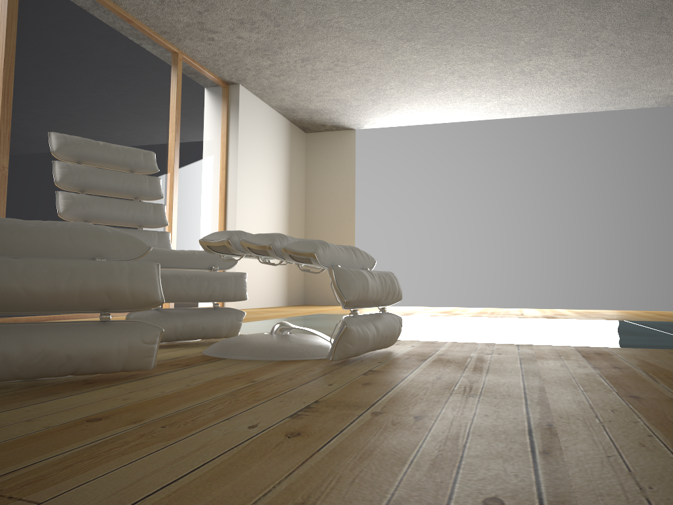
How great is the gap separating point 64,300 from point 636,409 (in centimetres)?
128

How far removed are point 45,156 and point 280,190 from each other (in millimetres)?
3747

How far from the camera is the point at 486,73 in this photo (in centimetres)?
601

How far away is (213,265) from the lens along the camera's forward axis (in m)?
2.54

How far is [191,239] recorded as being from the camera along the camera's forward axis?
222 inches

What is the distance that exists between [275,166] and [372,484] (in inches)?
265

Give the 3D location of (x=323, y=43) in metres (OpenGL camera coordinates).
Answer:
(-0.12, 1.74, -5.30)

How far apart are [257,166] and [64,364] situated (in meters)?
5.53

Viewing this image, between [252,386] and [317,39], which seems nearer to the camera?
[252,386]

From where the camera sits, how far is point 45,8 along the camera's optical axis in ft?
12.9

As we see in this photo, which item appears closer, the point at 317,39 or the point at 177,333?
the point at 177,333

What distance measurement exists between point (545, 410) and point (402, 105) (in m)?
6.25

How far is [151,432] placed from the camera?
36.8 inches

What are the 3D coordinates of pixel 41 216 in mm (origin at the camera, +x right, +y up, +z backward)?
(-1958, 126, -3862)

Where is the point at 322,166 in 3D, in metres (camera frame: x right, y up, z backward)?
(-0.20, 0.97, -8.25)

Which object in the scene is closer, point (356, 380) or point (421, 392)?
point (421, 392)

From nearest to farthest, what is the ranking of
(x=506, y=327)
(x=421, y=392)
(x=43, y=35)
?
(x=421, y=392)
(x=506, y=327)
(x=43, y=35)

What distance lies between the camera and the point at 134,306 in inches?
59.3

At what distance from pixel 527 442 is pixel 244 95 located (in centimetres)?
602

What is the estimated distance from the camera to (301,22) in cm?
488

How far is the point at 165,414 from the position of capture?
107 centimetres

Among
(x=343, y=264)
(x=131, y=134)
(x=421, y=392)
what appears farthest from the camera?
(x=131, y=134)

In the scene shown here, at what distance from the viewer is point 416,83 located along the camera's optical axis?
6.32m
